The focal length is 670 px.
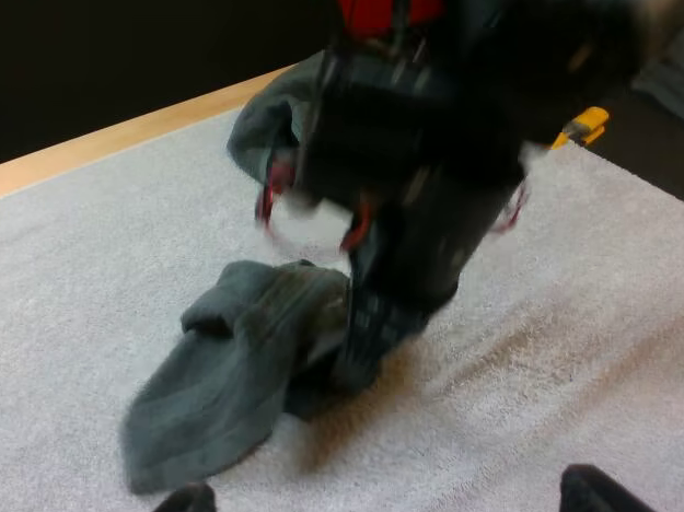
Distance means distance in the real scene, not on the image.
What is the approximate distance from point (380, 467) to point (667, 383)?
24.4 cm

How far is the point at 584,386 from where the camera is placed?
20.43 inches

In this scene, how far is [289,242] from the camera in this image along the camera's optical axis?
602 millimetres

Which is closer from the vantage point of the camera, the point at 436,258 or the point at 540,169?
the point at 436,258

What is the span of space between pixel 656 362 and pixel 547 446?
133 mm

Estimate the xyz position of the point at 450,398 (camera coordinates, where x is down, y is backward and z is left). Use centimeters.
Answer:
(10.8, -50.0, -8.2)

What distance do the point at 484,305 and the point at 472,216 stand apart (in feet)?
0.869

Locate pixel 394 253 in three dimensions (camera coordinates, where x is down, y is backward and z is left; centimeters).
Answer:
(-0.1, -34.3, -2.7)

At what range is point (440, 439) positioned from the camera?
47.7cm

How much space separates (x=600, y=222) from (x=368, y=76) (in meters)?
0.451

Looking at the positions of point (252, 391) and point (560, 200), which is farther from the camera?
point (560, 200)

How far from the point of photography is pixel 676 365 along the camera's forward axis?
21.18 inches

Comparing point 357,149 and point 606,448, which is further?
point 606,448

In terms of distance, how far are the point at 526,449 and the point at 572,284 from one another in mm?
178

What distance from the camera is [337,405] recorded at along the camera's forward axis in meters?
0.494

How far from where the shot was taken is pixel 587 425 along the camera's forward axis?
19.44 inches

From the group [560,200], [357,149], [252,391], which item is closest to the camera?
[357,149]

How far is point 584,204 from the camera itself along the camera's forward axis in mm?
675

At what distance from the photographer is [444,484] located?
45.3 cm

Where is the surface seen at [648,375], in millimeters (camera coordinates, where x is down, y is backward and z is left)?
(96, -529, -245)

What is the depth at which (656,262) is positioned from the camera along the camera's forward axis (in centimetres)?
62.3

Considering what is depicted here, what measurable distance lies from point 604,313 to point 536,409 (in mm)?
127

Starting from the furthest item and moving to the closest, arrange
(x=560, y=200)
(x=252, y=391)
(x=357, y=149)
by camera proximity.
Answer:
(x=560, y=200) > (x=252, y=391) > (x=357, y=149)
